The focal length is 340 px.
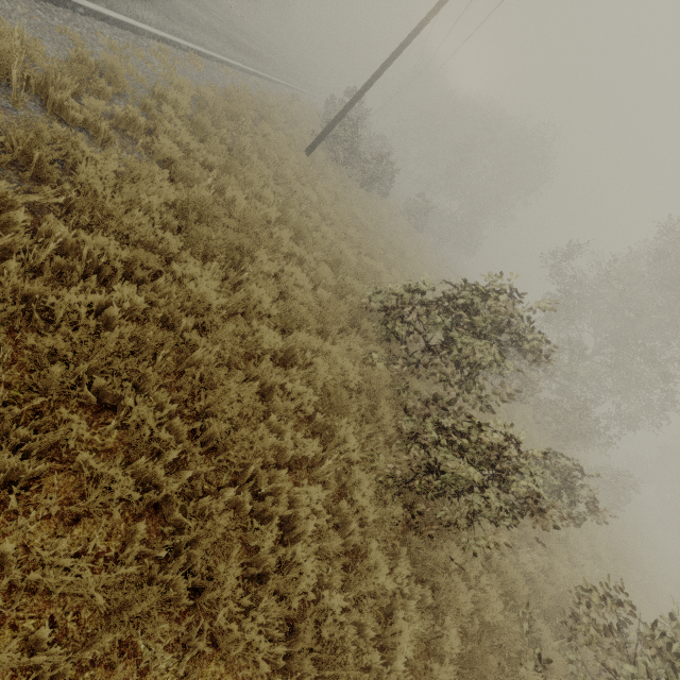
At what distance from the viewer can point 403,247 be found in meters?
19.7

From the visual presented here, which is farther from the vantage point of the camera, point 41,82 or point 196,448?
point 41,82

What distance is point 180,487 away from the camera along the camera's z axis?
3.10m

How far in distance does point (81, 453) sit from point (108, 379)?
0.69m

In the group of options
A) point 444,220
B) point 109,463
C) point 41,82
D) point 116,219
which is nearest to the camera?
point 109,463

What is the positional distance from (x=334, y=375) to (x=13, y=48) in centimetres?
611

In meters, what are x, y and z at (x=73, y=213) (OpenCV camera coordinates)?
(-3.26, -1.56, 4.17)

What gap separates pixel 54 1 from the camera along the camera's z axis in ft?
22.0

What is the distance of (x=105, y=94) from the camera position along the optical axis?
19.7ft

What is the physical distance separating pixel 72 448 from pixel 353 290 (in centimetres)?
704

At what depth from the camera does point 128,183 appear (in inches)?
204

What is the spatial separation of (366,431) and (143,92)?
8.54m

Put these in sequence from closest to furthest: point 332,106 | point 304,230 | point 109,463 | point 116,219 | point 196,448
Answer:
point 109,463 < point 196,448 < point 116,219 < point 304,230 < point 332,106

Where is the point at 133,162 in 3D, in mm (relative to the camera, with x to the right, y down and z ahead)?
(-3381, -2912, 5562)

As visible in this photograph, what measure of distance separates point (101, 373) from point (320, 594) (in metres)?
3.23

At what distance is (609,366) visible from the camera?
17.1 meters

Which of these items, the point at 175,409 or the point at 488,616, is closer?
the point at 175,409

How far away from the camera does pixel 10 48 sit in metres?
4.30

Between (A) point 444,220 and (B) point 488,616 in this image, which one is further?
(A) point 444,220

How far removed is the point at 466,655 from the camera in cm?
457

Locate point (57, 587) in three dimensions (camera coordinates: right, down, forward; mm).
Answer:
(-1980, 1734, 2387)

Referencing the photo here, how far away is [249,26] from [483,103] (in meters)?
27.8

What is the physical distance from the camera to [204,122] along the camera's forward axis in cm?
791
